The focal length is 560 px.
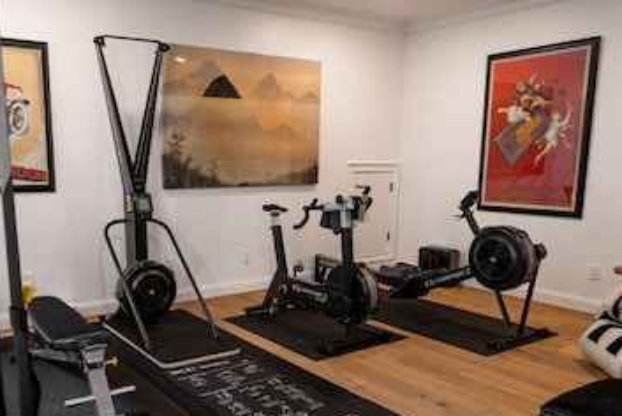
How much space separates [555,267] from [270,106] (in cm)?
294

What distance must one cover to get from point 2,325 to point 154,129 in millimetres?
1958

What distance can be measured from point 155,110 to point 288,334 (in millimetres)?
2144

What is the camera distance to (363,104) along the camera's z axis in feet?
20.0

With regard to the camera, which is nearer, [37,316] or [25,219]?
[37,316]

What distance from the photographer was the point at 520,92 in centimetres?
536

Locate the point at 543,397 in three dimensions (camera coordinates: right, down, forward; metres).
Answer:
(1.27, 1.06, 3.18)

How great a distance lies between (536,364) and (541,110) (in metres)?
2.47

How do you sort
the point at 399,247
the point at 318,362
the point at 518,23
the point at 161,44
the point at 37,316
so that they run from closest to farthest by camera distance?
the point at 37,316, the point at 318,362, the point at 161,44, the point at 518,23, the point at 399,247

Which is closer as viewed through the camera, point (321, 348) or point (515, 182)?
point (321, 348)

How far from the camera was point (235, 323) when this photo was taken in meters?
4.33

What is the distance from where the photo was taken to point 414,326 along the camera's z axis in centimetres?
441

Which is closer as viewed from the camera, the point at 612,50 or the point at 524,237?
the point at 524,237

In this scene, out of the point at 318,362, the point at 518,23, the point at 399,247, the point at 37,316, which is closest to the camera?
the point at 37,316

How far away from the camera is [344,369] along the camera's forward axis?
3463 mm

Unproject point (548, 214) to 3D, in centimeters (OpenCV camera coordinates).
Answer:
(207, 7, 521)

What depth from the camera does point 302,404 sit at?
9.56 feet

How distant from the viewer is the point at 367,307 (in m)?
3.86

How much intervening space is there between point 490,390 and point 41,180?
342 cm

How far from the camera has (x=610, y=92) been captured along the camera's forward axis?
482 centimetres

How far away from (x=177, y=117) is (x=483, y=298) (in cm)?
323

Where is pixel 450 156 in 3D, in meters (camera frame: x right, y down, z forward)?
(1.40, -0.52, 6.00)

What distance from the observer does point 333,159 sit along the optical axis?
5907 millimetres
